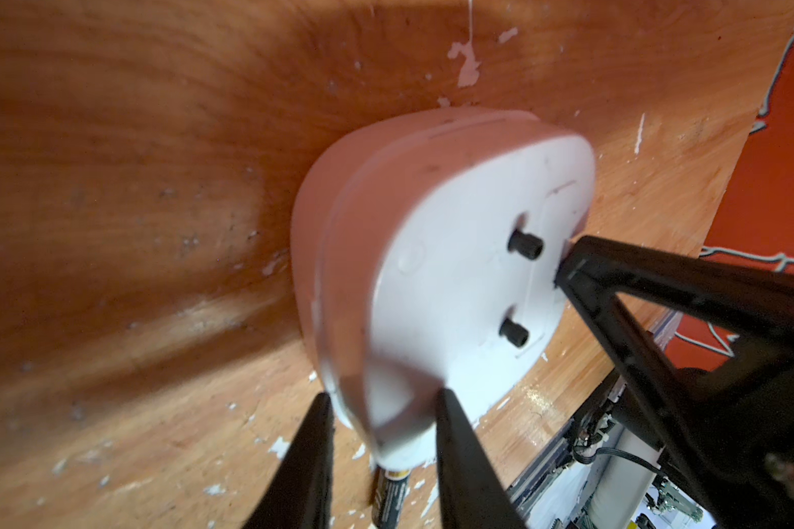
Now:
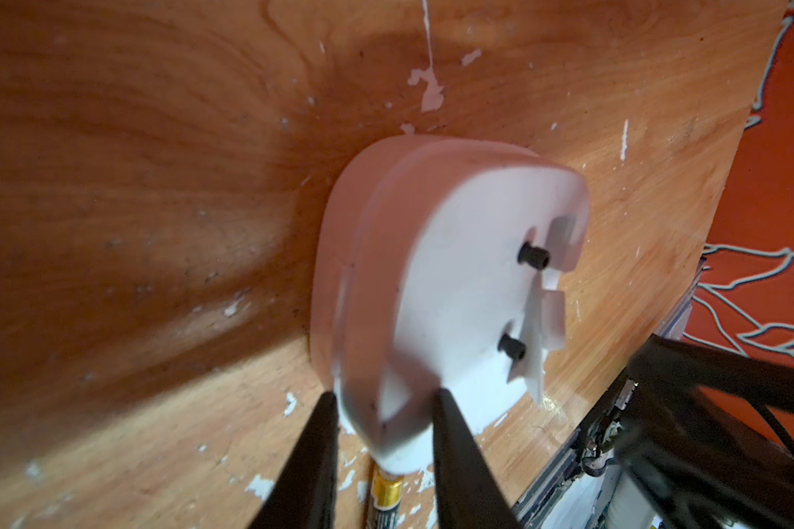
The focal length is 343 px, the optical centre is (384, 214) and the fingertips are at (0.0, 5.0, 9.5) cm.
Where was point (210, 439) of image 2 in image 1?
[240, 398]
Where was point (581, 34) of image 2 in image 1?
[609, 21]
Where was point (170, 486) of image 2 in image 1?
[200, 441]
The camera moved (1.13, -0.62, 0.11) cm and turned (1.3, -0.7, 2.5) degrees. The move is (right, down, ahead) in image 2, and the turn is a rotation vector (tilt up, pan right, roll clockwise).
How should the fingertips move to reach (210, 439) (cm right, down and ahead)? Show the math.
Same point in image 1: (240, 398)
Lens distortion: small
Corrected for the turn = (240, 398) rotated by (-1.3, 0.7, -2.5) degrees = (251, 413)
Parallax in x = 251 - 210 = 41 px
Pixels from centre = 251 - 384 = -133 px
Depth = (focal length × move right - pixels from centre × move ahead) / parallax = (343 × 1.13 - (-133) × 0.11) / 41 = (387.59 - (-14.63)) / 41 = 402.22 / 41 = 9.8 cm
Right of the camera ≈ -5.0 cm
Down from the camera ≈ 6.1 cm
From the fingertips = (right, down, depth) - fingertips = (-5.0, 6.1, 9.8) - (0.0, 5.0, 9.5) = (-5.0, 1.1, 0.3) cm
Would closing now pinch that exact spot? no
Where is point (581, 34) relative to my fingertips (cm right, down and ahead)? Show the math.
Same point in image 1: (609, 21)
Lens distortion: small
Corrected for the turn = (609, 21) rotated by (-1.3, 0.7, -2.5) degrees = (604, 20)
Parallax in x = 604 - 581 = 23 px
Pixels from centre = 604 - 384 = 220 px
Depth = (focal length × move right - pixels from centre × move ahead) / parallax = (343 × 1.13 - 220 × 0.11) / 23 = (387.59 - 24.2) / 23 = 363.39 / 23 = 15.8 cm
Right of the camera ≈ 9.1 cm
Down from the camera ≈ -7.8 cm
From the fingertips = (right, down, depth) - fingertips = (9.1, -7.8, 15.8) - (0.0, 5.0, 9.5) = (9.1, -12.8, 6.3) cm
Would closing now pinch that exact spot? no
